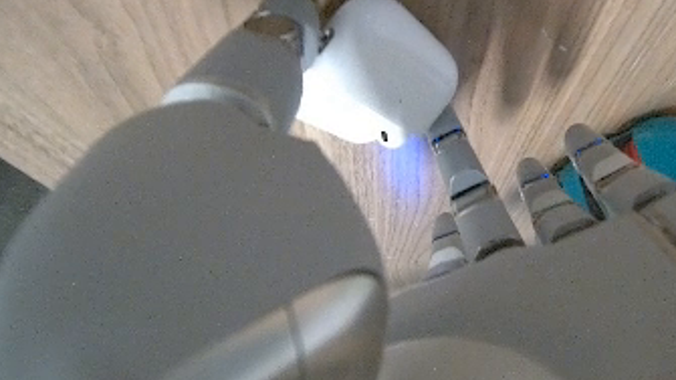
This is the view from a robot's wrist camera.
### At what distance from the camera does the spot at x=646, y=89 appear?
The spot at x=646, y=89 sits about 21.9cm away.

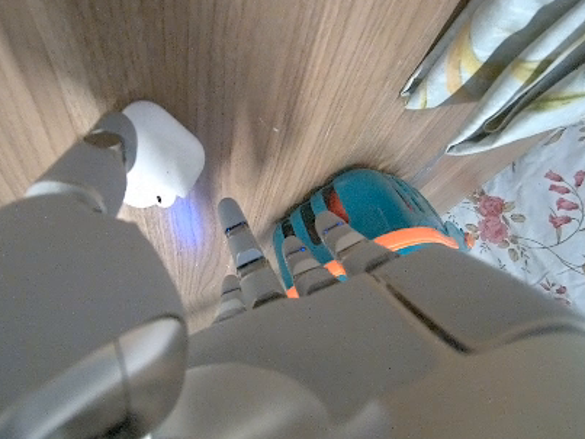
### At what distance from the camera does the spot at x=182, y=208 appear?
The spot at x=182, y=208 sits about 23.9cm away.

